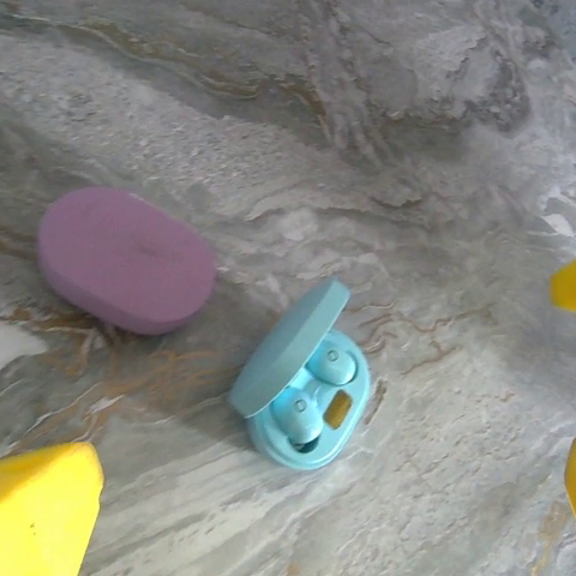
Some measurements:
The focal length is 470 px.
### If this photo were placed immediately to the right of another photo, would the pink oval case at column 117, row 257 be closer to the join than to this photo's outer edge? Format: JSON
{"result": "yes"}

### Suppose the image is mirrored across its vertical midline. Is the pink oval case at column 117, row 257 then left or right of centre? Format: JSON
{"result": "right"}

